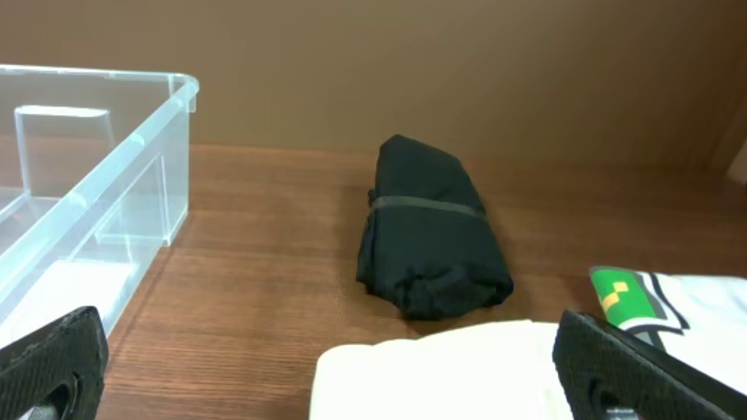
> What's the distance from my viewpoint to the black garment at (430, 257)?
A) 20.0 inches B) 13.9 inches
B)
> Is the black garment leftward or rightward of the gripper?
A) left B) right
B)
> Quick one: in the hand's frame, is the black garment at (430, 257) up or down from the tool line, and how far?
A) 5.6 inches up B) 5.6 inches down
B)
